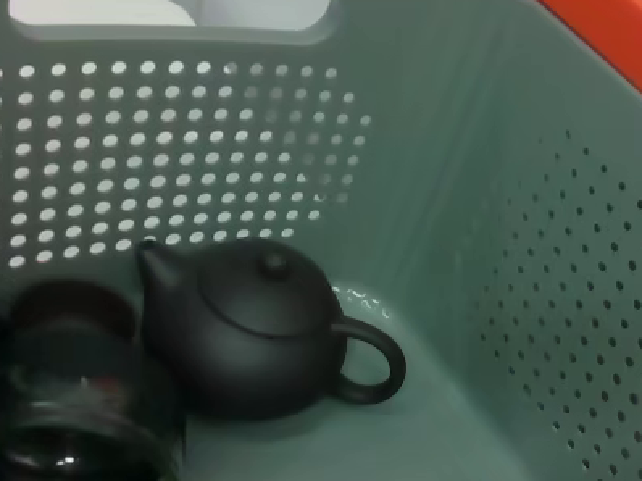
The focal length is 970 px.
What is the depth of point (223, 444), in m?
0.378
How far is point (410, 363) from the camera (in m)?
0.446
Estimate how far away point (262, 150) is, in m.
0.383
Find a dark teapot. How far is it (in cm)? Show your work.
Position in the image: (247, 323)
Edge pixels: (142, 331), (371, 327)
Size in pixels = sqrt((371 - 142)^2 + (331 - 327)^2) = 229 px
True size ≈ 8.9 cm
Distance = focal length * true size / size in pixels = 970 * 8.9 / 229 = 37.7 cm
